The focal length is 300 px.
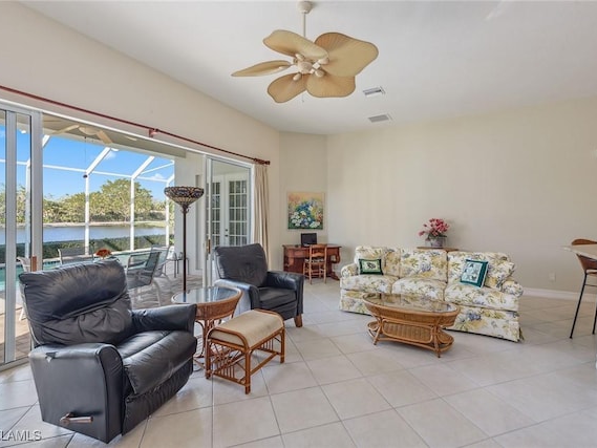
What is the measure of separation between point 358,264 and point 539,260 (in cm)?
309

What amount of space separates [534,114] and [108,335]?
249 inches

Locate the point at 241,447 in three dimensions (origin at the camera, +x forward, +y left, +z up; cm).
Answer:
(171, 32, -129)

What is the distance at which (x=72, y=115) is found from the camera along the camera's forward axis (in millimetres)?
2878

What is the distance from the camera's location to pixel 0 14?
7.90 feet

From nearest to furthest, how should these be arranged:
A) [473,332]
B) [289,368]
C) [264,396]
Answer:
[264,396] < [289,368] < [473,332]

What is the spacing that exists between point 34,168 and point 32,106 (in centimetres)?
53

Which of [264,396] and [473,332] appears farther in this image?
[473,332]

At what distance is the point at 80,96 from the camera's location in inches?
115

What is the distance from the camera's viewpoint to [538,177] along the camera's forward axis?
4.69 m

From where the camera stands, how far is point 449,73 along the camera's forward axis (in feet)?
12.0

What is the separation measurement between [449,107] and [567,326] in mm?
3494

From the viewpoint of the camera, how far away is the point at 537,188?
4.70 m

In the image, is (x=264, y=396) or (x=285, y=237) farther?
(x=285, y=237)

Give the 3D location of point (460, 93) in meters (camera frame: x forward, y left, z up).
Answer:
(4.26, -2.36, 1.90)

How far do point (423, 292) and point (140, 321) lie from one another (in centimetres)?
300

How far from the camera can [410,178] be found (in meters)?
5.76

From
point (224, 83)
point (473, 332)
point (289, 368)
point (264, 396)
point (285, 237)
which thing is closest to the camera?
point (264, 396)

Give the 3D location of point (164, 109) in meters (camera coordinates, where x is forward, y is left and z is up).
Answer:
(3.78, 1.69, 1.45)

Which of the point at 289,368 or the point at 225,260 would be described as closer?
the point at 289,368

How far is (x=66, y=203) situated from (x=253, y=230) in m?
2.80

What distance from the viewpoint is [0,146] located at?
258 cm

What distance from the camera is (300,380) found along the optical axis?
2.41 meters
